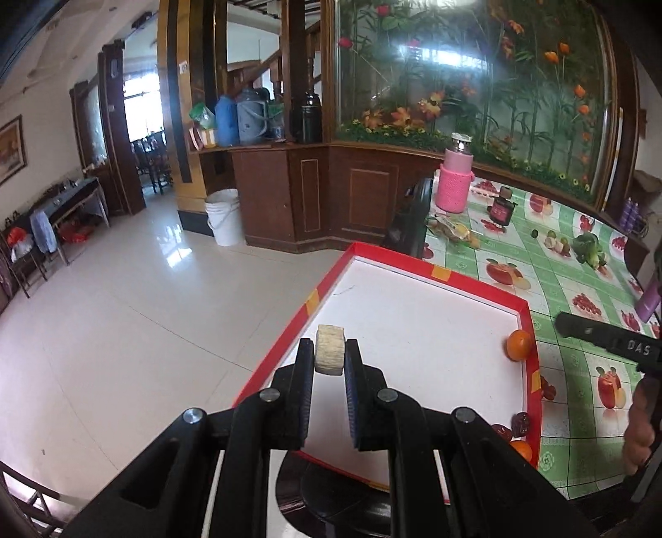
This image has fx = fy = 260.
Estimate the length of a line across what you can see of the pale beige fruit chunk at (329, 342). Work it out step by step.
Actual size ≈ 2.4 cm
Edges: (328, 375), (331, 325)
Size in pixels = sqrt((331 - 328)^2 + (375 - 325)^2) = 50 px
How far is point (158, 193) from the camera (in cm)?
304.5
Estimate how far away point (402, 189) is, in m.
1.339
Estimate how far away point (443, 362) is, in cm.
23.0
